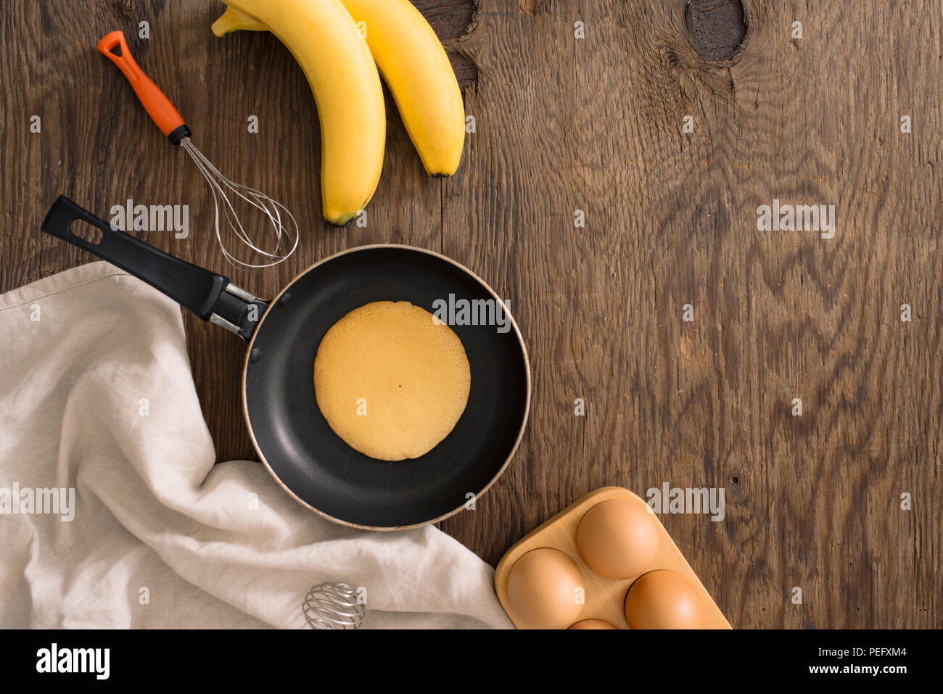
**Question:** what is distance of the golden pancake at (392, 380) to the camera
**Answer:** Its depth is about 479 mm.

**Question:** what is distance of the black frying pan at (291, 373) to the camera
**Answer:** Its depth is about 487 mm.

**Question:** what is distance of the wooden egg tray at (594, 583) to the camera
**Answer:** Its depth is about 460 mm.

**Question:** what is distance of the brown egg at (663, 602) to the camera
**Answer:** Its depth is about 436 mm.

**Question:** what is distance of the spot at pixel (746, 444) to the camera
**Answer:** Its depth is about 487 mm.

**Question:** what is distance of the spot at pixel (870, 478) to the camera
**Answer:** Its depth is about 487 mm.

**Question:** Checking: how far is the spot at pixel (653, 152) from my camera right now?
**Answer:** 492 mm from the camera.

